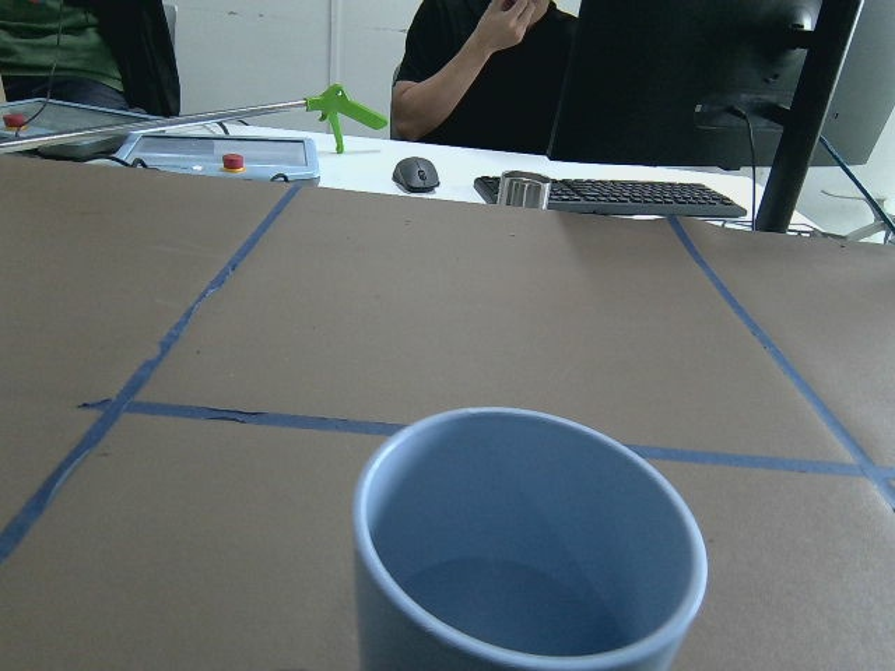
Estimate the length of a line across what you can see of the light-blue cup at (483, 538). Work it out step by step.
Actual size ≈ 7.7 cm
Edge pixels: (354, 538), (702, 538)
Size in pixels = 702 − 354 = 348 px
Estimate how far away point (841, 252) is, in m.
0.662
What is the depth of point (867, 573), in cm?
28.0
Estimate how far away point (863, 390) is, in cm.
42.1
